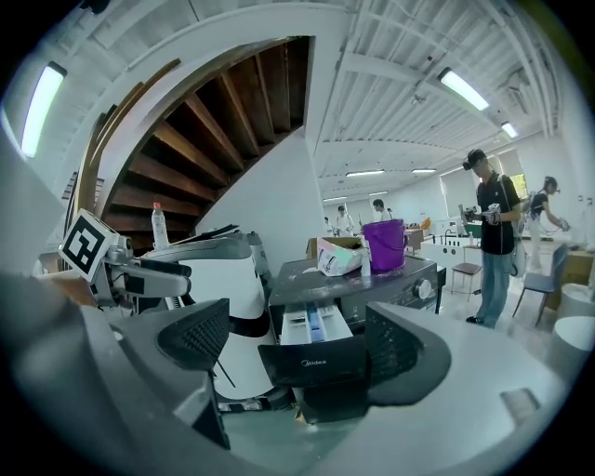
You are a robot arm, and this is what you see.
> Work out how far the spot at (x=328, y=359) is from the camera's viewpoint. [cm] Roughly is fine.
It's about 21 centimeters away.
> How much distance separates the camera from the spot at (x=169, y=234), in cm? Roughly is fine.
It's roughly 143 centimeters from the lens.
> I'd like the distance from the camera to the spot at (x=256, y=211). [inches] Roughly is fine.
Somewhere near 68 inches.
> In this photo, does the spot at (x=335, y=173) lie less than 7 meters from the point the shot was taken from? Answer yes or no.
Yes.
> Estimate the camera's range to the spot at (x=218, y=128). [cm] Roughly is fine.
96 centimeters from the camera.
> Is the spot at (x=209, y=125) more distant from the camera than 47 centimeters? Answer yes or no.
Yes.
